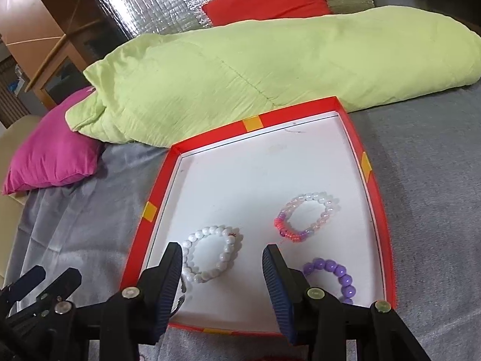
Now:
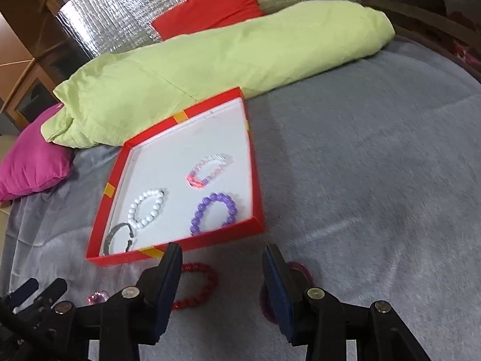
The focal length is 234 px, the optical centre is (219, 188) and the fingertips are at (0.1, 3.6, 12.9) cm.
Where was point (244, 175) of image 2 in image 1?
[359, 233]
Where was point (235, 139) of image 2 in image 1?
[339, 172]
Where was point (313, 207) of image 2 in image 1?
[441, 293]
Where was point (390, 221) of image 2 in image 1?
out of view
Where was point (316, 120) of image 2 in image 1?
[434, 163]
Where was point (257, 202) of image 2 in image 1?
[390, 285]
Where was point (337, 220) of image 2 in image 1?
[462, 312]
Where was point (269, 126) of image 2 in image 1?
[380, 160]
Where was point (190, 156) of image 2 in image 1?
[269, 183]
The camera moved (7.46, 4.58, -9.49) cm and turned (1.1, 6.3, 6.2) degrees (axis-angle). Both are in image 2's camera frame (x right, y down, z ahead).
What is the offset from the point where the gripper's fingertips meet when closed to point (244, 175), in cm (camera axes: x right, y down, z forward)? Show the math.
In image 1: (359, 233)
Lens distortion: too large to triangulate
Depth: about 27.7 cm
Right of the camera = (x - centre x) * depth / focal length = (244 - 219) * 27.7 / 234 = 3.0 cm
Down from the camera = (y - centre y) * depth / focal length = (175 - 188) * 27.7 / 234 = -1.5 cm
Offset = (right, down, depth) - fingertips = (3.0, -1.5, 27.7) - (0.1, 3.6, 12.9) = (2.9, -5.1, 14.8) cm
Is that point where the fingertips would close? no
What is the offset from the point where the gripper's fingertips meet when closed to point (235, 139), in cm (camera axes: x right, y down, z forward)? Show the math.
In image 1: (339, 172)
Lens distortion: too large to triangulate
Depth: about 33.0 cm
Right of the camera = (x - centre x) * depth / focal length = (235 - 219) * 33.0 / 234 = 2.3 cm
Down from the camera = (y - centre y) * depth / focal length = (139 - 188) * 33.0 / 234 = -6.9 cm
Offset = (right, down, depth) - fingertips = (2.3, -6.9, 33.0) - (0.1, 3.6, 12.9) = (2.2, -10.5, 20.1) cm
Is that point where the fingertips would close? no
